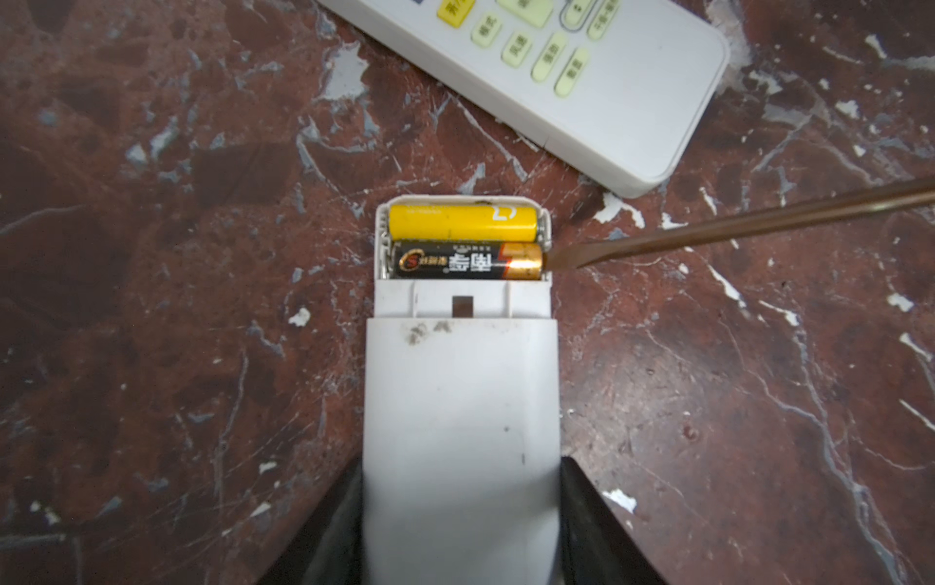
When the wrist drifts right in the image from above the yellow battery @ x=417, y=222, is it going toward or away from the white remote control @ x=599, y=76?
toward
If you convert top-origin pixel y to y-up coordinates using y' = height - y, which has the larger y', the yellow battery @ x=417, y=222 or the white remote control?
the white remote control
If you crop this photo a little at a time from the bottom edge, which of the black-and-gold battery @ x=478, y=261 or the white remote control gets cut off first?
the black-and-gold battery
Which of the white remote control or the yellow battery @ x=417, y=222 would come nearer the other if slid rightward in the camera's view?
the yellow battery
